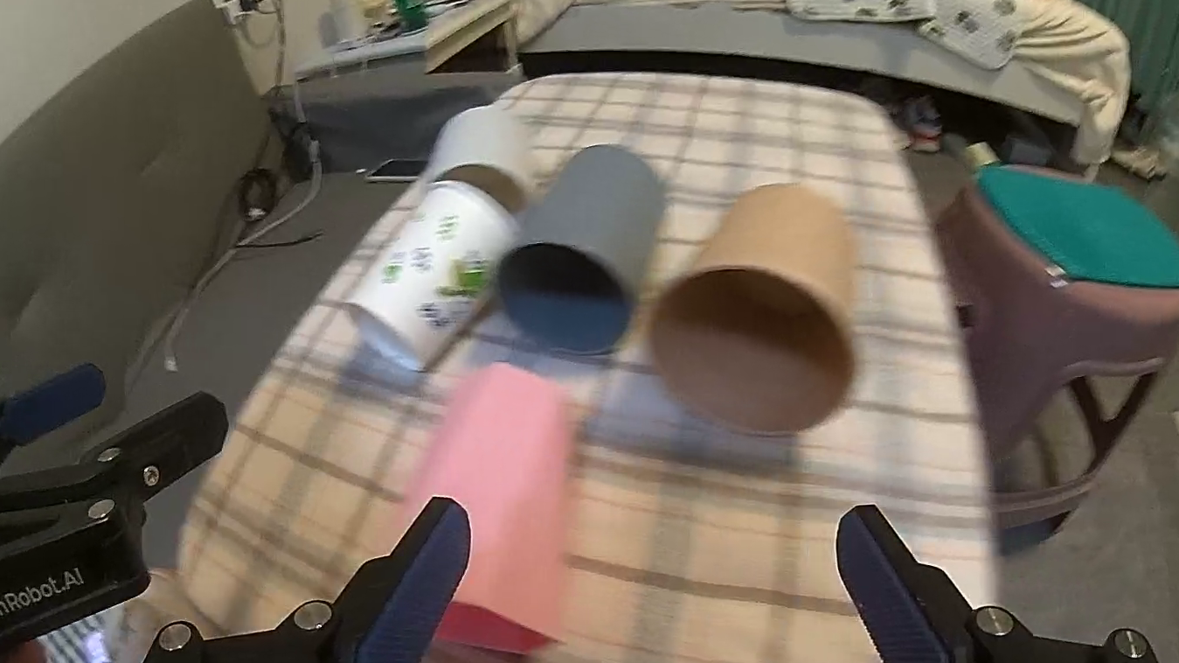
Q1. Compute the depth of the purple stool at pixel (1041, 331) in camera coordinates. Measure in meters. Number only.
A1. 0.403

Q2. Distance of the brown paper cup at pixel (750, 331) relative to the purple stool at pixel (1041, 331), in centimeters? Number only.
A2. 34.1

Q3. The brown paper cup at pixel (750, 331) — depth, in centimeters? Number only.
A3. 26.2

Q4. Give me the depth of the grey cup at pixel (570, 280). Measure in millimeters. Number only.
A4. 287

